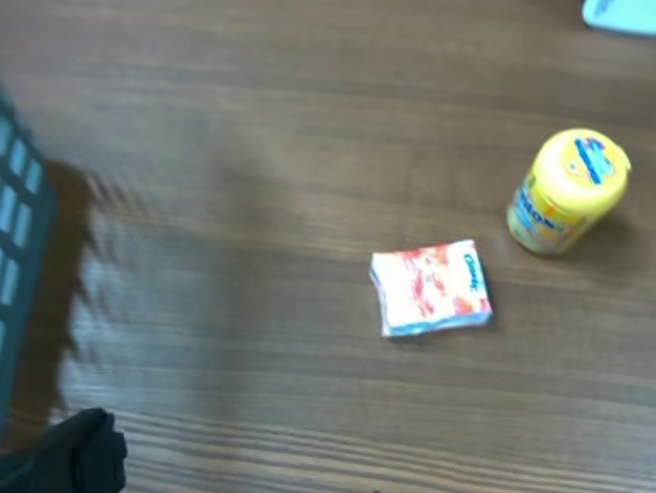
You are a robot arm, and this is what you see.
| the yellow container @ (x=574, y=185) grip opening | 5.3 centimetres |
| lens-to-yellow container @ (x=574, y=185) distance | 33.9 centimetres |
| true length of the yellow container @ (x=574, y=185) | 9.5 centimetres |
